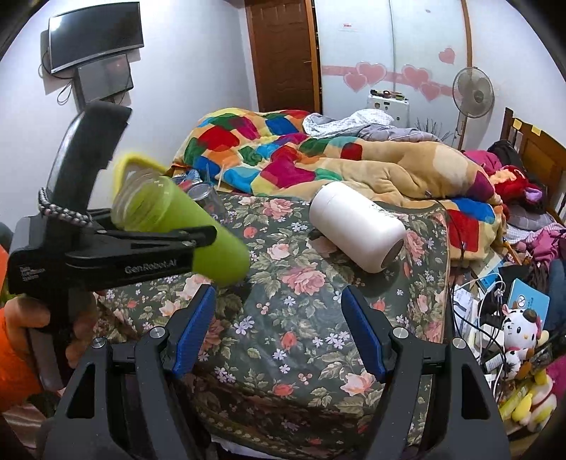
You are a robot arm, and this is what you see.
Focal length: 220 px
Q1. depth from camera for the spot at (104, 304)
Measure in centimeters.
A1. 31.0 centimeters.

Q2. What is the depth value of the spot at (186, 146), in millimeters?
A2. 896 millimeters.

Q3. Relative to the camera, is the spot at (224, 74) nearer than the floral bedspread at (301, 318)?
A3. No.

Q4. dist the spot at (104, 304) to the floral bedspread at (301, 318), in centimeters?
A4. 36.6 centimeters.

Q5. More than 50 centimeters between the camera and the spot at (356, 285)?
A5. No.

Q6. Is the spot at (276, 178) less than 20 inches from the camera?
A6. No.

